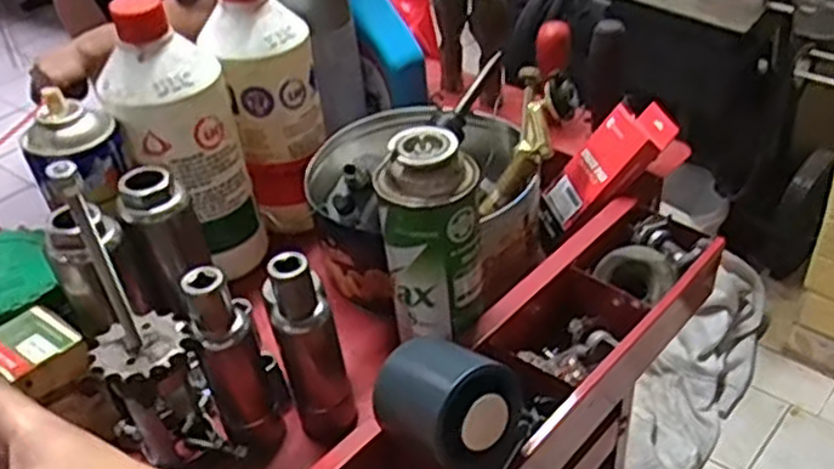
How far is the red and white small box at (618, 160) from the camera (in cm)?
67.0
